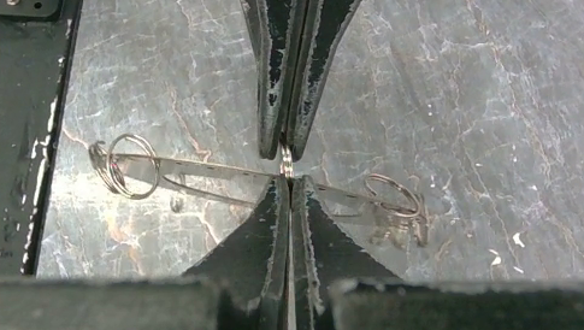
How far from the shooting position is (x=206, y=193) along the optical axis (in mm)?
389

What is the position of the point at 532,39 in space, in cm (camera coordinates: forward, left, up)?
(45.7, -21.7, 11.3)

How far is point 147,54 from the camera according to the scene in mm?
418

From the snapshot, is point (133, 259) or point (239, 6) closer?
point (133, 259)

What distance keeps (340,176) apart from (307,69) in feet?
0.903

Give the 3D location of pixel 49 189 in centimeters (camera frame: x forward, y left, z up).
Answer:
(38.0, 17.5, -1.7)

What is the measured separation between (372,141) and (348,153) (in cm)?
2.3

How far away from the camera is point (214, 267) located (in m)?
0.084

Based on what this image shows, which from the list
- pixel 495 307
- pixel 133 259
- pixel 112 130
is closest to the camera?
pixel 495 307

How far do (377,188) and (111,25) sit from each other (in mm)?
253

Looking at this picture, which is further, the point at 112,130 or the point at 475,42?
the point at 475,42

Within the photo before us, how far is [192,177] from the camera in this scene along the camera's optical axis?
39.1 centimetres

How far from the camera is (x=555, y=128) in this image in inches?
17.03

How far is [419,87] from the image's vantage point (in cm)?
43.2

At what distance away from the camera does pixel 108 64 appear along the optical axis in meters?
0.412

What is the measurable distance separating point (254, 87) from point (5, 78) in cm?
19.2

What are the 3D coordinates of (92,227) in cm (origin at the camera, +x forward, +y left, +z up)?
(37.4, 14.2, -4.3)

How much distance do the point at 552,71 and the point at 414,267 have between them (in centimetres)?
21.9

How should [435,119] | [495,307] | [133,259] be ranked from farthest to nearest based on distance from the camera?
[435,119] > [133,259] > [495,307]

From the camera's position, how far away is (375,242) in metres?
0.389

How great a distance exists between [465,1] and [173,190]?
0.307 meters

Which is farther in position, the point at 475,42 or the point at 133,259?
the point at 475,42

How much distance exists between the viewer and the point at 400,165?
1.344 ft
